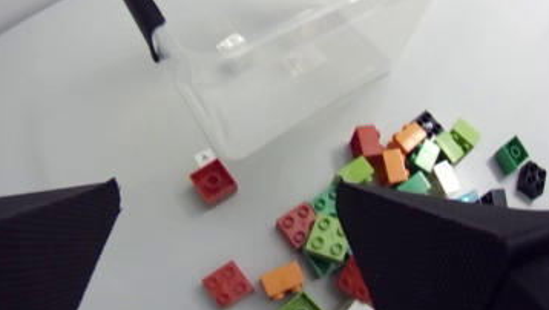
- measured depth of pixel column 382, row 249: 3.3 inches
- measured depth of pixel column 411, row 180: 11.9 inches
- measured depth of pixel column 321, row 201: 12.0 inches
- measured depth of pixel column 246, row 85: 8.9 inches
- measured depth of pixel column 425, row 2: 11.4 inches
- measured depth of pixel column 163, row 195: 12.6 inches
